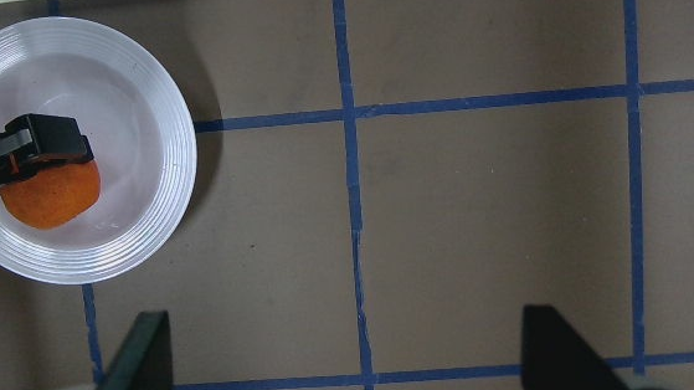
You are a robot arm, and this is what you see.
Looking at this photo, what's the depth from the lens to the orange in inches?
Close to 16.3 in.
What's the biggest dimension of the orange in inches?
Roughly 2.6 in.
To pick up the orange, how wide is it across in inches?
Somewhere near 1.6 in.
